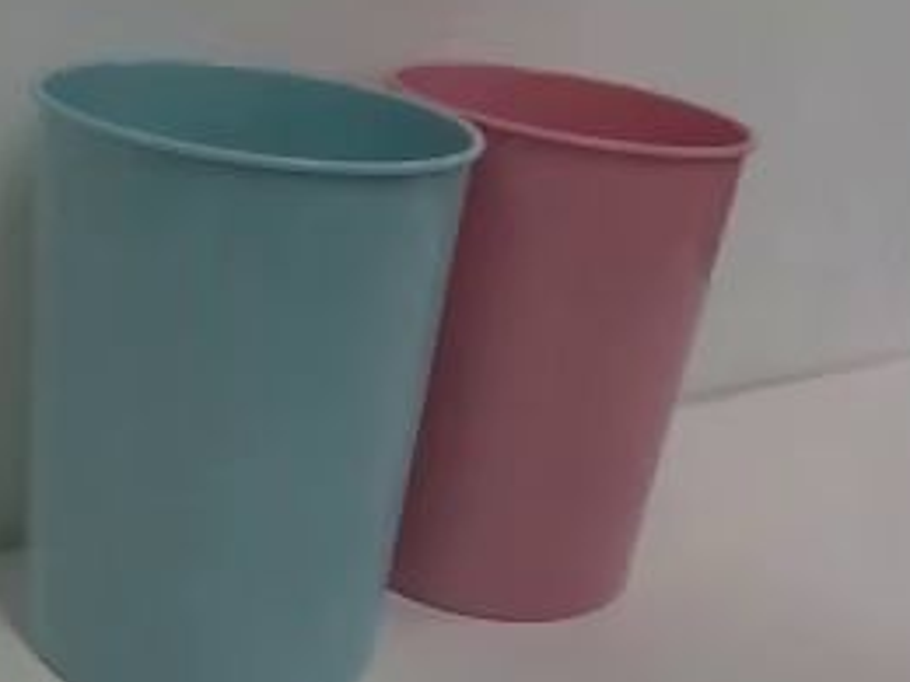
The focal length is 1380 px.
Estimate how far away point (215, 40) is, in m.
0.58
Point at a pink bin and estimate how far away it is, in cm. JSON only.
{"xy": [582, 267], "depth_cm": 56.1}
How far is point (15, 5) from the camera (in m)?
0.52
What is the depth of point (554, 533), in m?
0.62
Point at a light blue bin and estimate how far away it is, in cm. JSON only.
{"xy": [232, 330], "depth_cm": 46.4}
